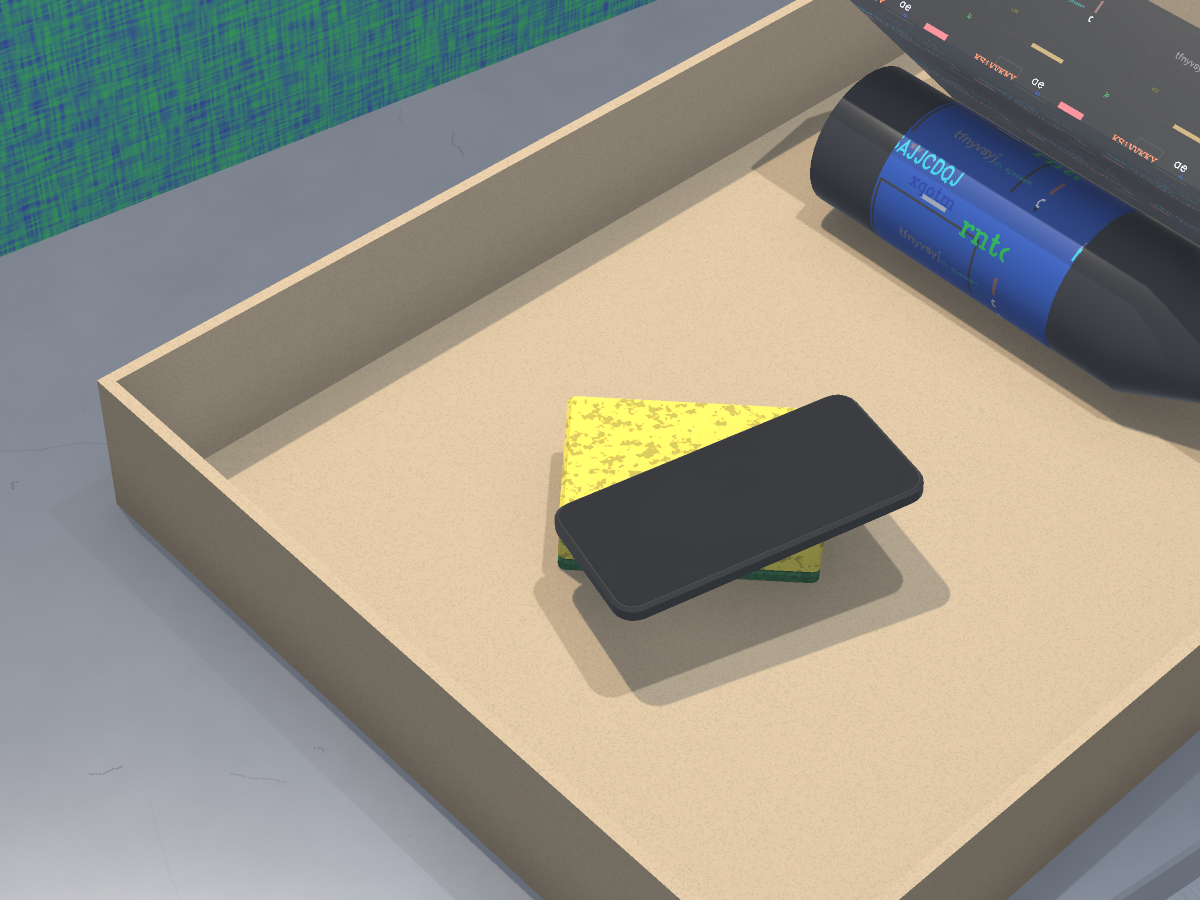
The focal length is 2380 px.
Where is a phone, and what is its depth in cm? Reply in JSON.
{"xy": [736, 506], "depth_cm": 98.9}
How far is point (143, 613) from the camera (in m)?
1.007
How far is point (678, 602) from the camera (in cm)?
96.0
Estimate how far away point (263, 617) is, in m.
0.987
